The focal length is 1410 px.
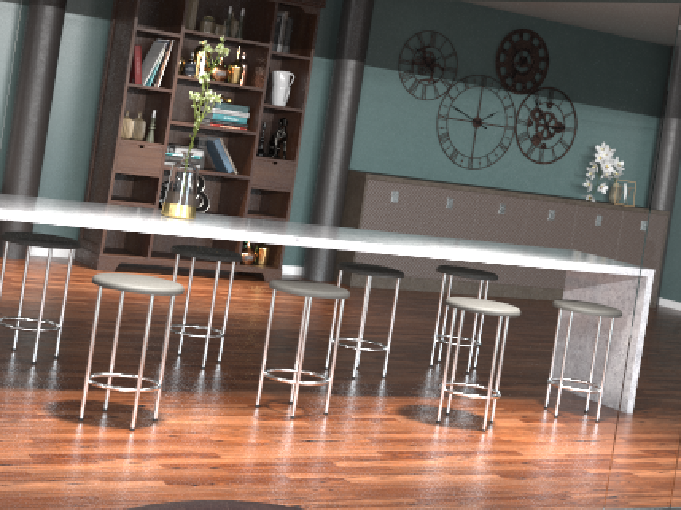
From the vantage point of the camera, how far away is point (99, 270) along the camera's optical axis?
9.20 meters

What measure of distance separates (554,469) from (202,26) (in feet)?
16.5

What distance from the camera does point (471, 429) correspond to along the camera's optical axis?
5.87m

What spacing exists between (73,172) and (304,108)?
158cm

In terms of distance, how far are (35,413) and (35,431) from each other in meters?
0.25

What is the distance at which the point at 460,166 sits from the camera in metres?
11.0

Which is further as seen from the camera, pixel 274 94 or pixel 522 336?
pixel 274 94

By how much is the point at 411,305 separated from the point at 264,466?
4.83m

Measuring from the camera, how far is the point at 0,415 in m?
5.09

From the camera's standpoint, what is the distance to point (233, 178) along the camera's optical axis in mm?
9834

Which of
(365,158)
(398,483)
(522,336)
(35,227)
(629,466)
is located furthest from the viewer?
(365,158)

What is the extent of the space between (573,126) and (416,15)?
70.3 inches

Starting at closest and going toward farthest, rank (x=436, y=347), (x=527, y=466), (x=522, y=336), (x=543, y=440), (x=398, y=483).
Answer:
(x=398, y=483)
(x=527, y=466)
(x=543, y=440)
(x=436, y=347)
(x=522, y=336)

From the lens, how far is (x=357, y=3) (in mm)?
10097

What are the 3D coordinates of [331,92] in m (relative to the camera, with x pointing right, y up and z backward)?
(-0.06, 1.17, -10.21)

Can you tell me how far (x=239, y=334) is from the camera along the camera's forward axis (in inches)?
294

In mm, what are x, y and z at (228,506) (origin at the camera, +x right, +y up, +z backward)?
(-120, -273, -1588)

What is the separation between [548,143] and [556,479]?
21.3 feet

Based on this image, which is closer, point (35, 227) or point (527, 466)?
point (527, 466)

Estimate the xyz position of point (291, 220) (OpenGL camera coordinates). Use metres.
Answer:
(-0.35, 0.26, -10.38)

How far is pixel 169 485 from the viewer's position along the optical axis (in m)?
4.48

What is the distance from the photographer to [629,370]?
4.43m

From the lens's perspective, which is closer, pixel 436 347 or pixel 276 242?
pixel 276 242
